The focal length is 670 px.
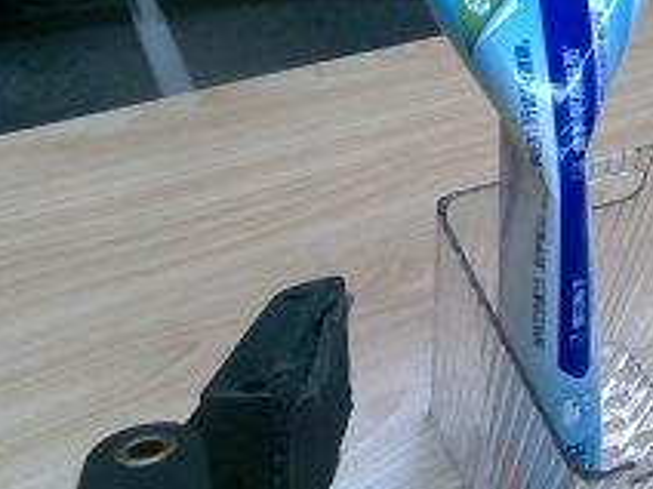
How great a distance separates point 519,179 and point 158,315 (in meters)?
0.195

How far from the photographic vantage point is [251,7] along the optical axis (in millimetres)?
1716

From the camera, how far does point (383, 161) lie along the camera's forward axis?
1.249ft

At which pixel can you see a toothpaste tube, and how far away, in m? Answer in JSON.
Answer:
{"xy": [555, 155], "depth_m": 0.149}

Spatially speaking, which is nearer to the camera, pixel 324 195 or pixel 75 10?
pixel 324 195

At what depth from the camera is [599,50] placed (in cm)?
14.7

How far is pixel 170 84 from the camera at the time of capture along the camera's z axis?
4.843 feet

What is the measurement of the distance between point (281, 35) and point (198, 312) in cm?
142.1

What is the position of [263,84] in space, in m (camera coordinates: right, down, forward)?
(-0.036, -0.097, 0.429)

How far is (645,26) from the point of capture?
0.473 metres

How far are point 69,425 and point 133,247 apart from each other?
0.095m

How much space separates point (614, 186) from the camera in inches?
8.40

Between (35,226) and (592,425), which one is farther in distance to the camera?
(35,226)

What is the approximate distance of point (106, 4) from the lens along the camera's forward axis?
172.1 cm

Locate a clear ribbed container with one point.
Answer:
[488, 355]

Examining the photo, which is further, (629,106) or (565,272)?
(629,106)

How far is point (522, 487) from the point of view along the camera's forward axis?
0.606 feet

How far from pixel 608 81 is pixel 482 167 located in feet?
0.748

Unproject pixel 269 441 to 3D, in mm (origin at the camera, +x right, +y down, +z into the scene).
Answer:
(-6, 21, 71)
